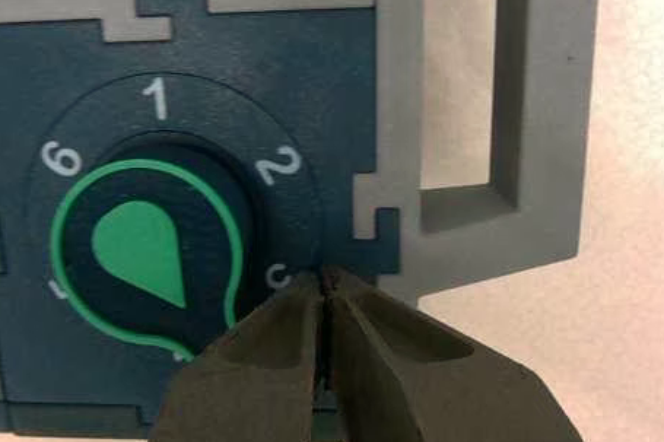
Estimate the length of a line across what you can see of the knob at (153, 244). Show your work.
True size ≈ 4.1 cm
Endpoints: (52, 223), (245, 264)
Apparent size = √((245 − 52)² + (264 − 223)²) = 197 px
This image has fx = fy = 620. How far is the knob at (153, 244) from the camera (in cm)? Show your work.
Depth = focal length × true size ÷ apparent size = 620 × 4.1 ÷ 197 = 12.9 cm
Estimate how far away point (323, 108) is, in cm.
14.1
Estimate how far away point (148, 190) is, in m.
0.129
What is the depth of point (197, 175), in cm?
12.7
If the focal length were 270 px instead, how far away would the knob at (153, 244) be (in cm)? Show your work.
Depth = focal length × true size ÷ apparent size = 270 × 4.1 ÷ 197 = 5.6 cm
